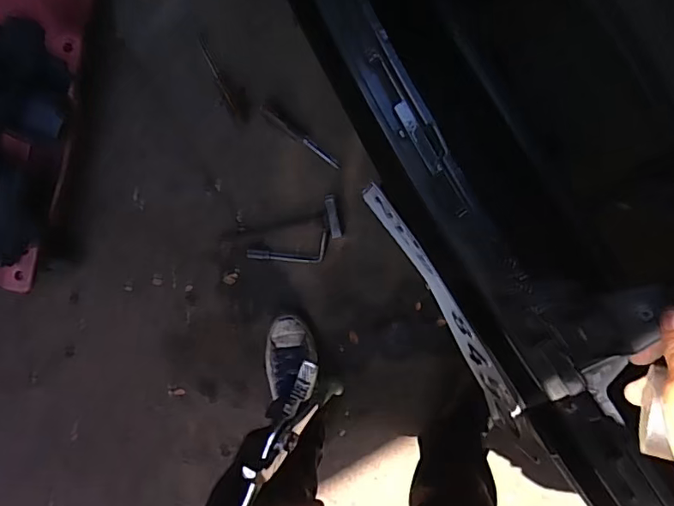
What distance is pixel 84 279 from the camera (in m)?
1.105

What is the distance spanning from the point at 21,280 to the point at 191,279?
12.76 inches

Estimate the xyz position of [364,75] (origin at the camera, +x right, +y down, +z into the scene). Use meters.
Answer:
(0.027, -0.174, 0.505)

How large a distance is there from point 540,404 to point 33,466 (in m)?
1.119

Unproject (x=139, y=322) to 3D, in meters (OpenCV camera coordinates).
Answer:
(-0.432, 0.153, 1.121)

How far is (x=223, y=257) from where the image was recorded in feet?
3.614

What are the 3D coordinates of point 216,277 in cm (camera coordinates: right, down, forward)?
(-26.0, 5.3, 110.5)

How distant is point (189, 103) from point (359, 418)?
0.760 metres

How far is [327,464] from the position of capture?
3.624 ft

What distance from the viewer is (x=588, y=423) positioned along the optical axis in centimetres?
50.4

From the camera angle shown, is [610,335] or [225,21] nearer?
[610,335]

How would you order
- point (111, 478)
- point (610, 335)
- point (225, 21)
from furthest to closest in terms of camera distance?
1. point (111, 478)
2. point (225, 21)
3. point (610, 335)

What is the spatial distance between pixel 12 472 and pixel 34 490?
0.065 m

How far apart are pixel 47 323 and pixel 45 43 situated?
0.580 m

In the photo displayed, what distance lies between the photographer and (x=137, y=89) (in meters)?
1.073

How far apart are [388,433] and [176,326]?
517 millimetres

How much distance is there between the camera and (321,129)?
1.082 meters

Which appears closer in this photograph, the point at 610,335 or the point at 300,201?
the point at 610,335

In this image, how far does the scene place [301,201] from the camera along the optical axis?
3.615 feet

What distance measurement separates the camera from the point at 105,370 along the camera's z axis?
112.8 centimetres

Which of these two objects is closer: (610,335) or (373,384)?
(610,335)

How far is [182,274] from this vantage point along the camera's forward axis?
3.640ft

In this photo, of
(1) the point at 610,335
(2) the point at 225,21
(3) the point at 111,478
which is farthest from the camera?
(3) the point at 111,478
